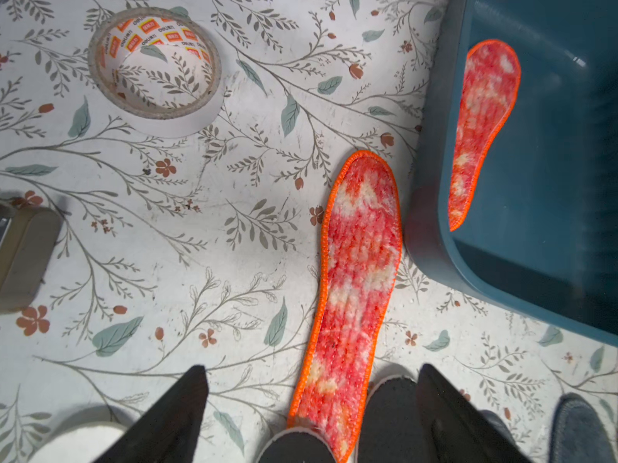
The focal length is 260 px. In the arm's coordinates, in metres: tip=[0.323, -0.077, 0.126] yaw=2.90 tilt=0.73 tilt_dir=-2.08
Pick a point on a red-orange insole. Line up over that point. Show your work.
Red-orange insole: pixel (360, 234)
Where the gripper would land: (277, 334)
Offset right in the image: about 0.069 m
Offset up in the image: about 0.076 m
Image right, in the arm's axes = (cos(yaw), sin(yaw)) = (cos(2.90), sin(2.90)) = (-0.971, 0.239)
Image up, in the arm's axes = (-sin(yaw), cos(yaw)) = (-0.239, -0.971)
Move = offset right * image right + offset up * image up = 0.069 * (-0.971, 0.239) + 0.076 * (-0.239, -0.971) = (-0.085, -0.057) m
Goal = tip + move = (0.323, -0.077) + (-0.085, -0.057) = (0.238, -0.134) m
Distance to move = sqrt((-0.085)^2 + (-0.057)^2) = 0.102 m
Already lined up (within 0.02 m)? 0.102 >= 0.02, so no
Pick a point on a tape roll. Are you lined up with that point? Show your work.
Tape roll: pixel (154, 58)
Where the gripper would land: (277, 334)
Offset right in the image: about -0.109 m
Offset up in the image: about 0.209 m
Image right, in the arm's axes = (cos(yaw), sin(yaw)) = (cos(2.90), sin(2.90)) = (-0.971, 0.239)
Image up, in the arm's axes = (-sin(yaw), cos(yaw)) = (-0.239, -0.971)
Move = offset right * image right + offset up * image up = -0.109 * (-0.971, 0.239) + 0.209 * (-0.239, -0.971) = (0.056, -0.229) m
Goal = tip + move = (0.323, -0.077) + (0.056, -0.229) = (0.379, -0.306) m
Distance to move = sqrt(0.056^2 + (-0.229)^2) = 0.236 m
Lined up (within 0.02 m)? 0.236 >= 0.02, so no
